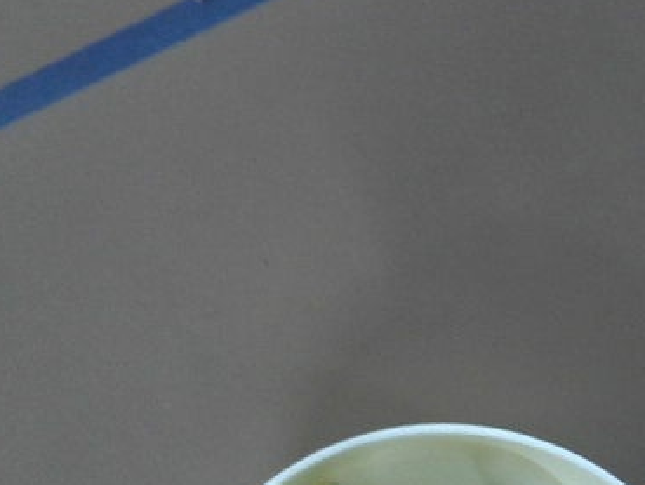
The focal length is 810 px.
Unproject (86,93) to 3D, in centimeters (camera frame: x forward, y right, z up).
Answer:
(21.8, -6.0, 3.8)

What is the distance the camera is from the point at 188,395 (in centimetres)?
21.2

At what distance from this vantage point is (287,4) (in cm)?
21.3

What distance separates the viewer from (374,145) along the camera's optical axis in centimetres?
20.8

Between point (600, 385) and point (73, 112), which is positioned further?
point (73, 112)

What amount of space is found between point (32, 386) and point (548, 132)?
0.489 feet

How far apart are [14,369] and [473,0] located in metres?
0.152

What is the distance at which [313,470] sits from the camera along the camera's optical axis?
18.7 centimetres

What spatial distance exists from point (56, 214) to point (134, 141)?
1.10 inches

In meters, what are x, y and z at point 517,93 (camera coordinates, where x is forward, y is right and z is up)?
(0.204, 0.049, 0.038)

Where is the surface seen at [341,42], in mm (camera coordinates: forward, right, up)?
(211, 5, 50)

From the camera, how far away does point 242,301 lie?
21.1 centimetres

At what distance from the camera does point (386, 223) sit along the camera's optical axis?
20.7cm

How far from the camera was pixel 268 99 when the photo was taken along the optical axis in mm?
212

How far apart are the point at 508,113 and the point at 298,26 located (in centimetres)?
5.8

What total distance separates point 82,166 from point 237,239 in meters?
0.044

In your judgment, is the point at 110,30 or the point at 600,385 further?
the point at 110,30

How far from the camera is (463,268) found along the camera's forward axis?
8.02 inches

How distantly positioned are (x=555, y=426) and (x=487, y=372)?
0.022 m

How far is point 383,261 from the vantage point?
207 mm
